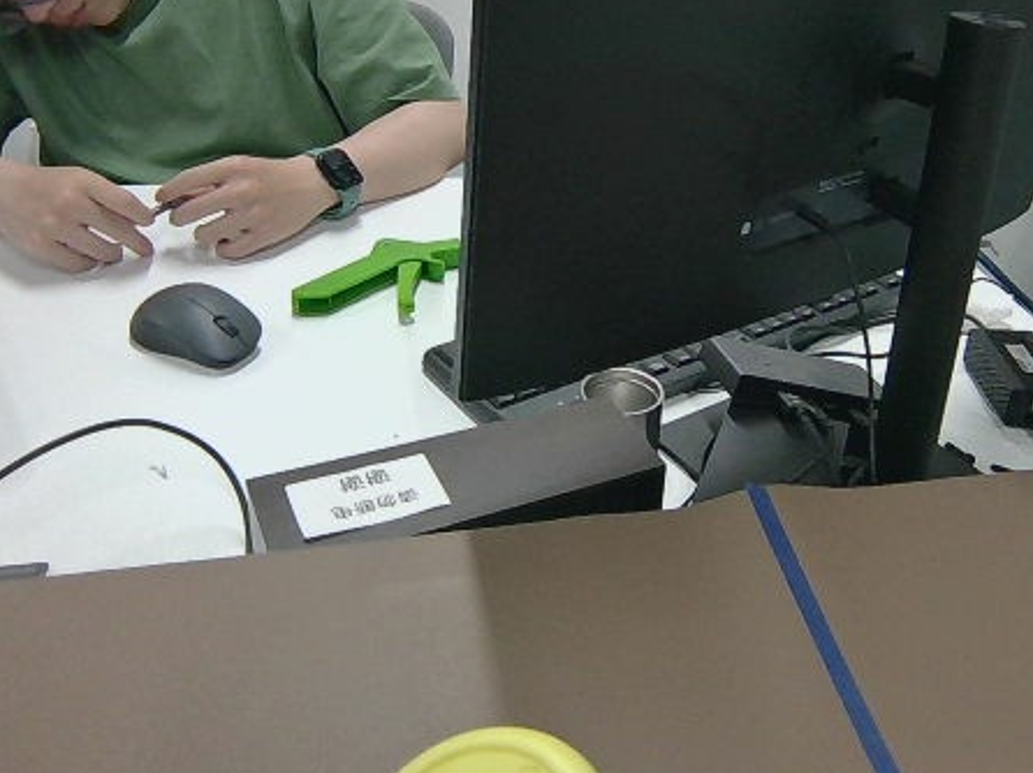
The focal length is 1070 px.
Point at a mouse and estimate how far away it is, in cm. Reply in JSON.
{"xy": [195, 322], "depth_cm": 81.3}
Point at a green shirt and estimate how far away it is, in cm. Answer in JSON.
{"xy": [158, 12], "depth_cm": 114.6}
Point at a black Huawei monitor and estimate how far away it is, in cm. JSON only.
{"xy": [781, 61], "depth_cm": 57.3}
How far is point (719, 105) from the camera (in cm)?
56.1
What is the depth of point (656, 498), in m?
0.640
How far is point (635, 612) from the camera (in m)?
0.482
